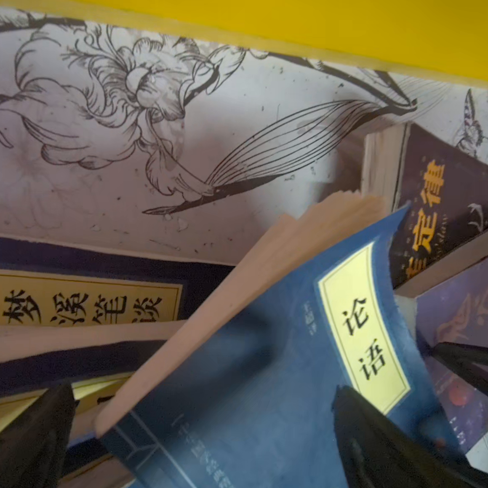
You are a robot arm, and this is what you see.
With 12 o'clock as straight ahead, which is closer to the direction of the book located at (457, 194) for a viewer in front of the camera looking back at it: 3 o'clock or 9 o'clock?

9 o'clock

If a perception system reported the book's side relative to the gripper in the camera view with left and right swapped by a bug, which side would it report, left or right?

left

